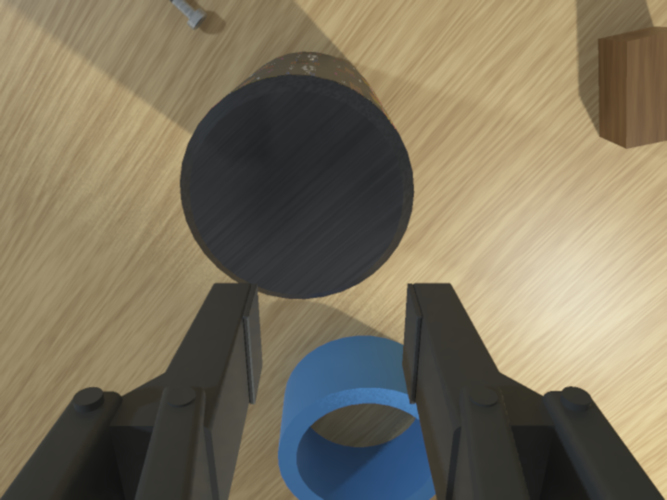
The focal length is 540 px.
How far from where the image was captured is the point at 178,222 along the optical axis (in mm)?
286

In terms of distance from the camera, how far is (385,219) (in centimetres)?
16.9

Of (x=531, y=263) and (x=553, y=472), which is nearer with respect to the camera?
(x=553, y=472)

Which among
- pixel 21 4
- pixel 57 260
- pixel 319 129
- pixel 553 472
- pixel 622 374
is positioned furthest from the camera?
pixel 622 374

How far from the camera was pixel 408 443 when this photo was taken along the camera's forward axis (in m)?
0.335

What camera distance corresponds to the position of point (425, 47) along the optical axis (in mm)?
252

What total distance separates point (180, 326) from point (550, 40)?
24.6 cm

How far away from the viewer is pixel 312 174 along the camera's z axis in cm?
16.3

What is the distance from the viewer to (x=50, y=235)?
0.946 feet

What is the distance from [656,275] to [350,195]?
0.225 m

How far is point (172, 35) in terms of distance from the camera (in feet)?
0.816

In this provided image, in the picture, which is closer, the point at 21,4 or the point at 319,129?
the point at 319,129

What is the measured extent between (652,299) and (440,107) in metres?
0.170

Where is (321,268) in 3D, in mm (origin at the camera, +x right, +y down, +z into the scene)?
(-4, 6, 176)

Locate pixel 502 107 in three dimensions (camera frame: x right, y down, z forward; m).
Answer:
(0.083, -0.070, 0.264)

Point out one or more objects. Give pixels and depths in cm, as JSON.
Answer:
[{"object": "block", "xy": [634, 87], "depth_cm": 23.4}, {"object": "can", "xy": [298, 180], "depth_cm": 16.4}]

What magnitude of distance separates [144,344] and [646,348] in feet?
0.982

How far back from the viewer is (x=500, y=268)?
0.981 feet
